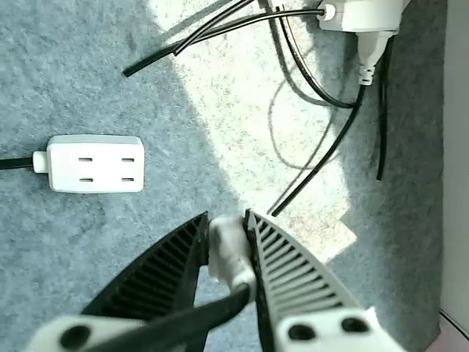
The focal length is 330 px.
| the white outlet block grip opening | 3.5 centimeters |
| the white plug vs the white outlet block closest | The white plug |
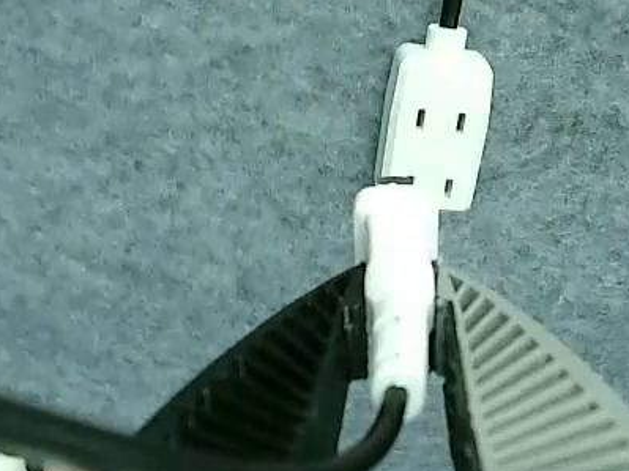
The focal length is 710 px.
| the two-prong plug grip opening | 1.2 centimeters |
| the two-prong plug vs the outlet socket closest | The two-prong plug |
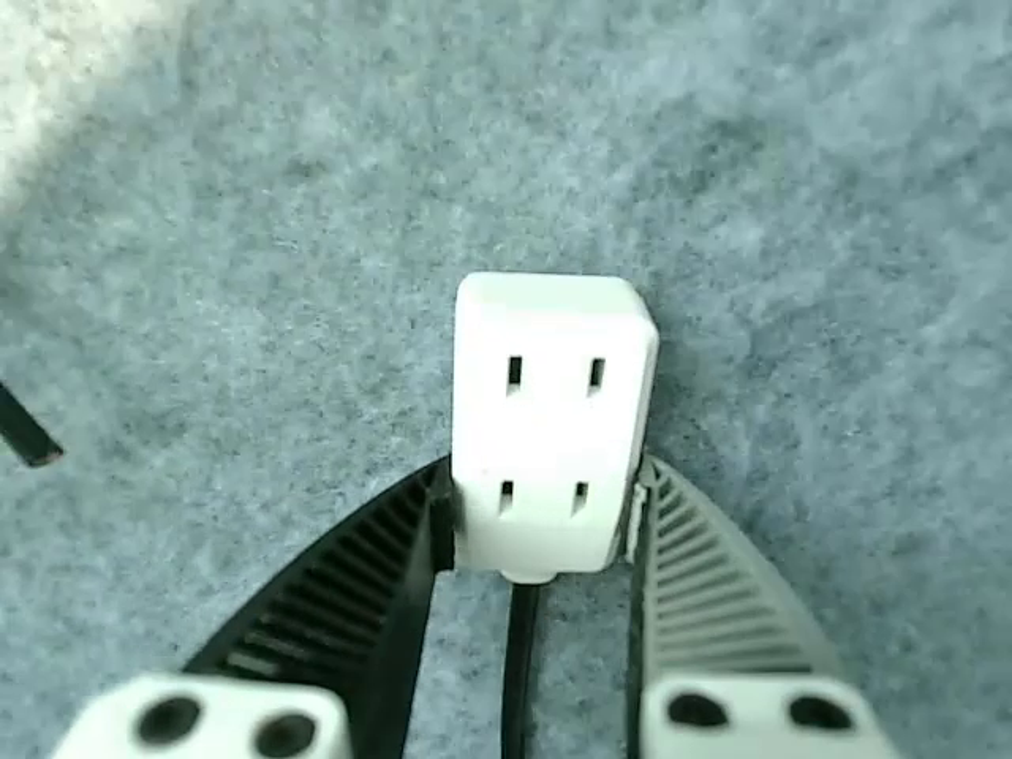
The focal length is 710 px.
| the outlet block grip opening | 3.0 centimeters |
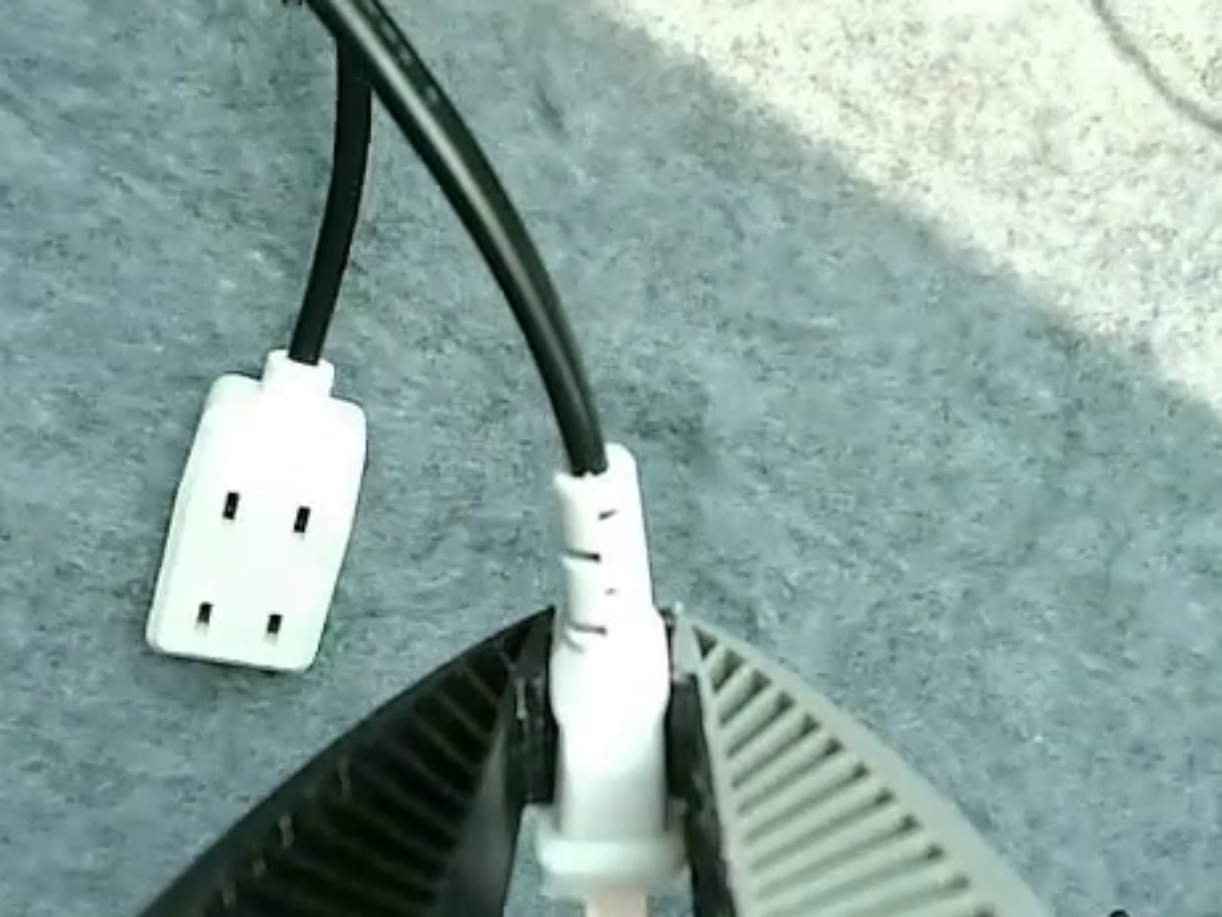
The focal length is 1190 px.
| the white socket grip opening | 2.9 centimeters |
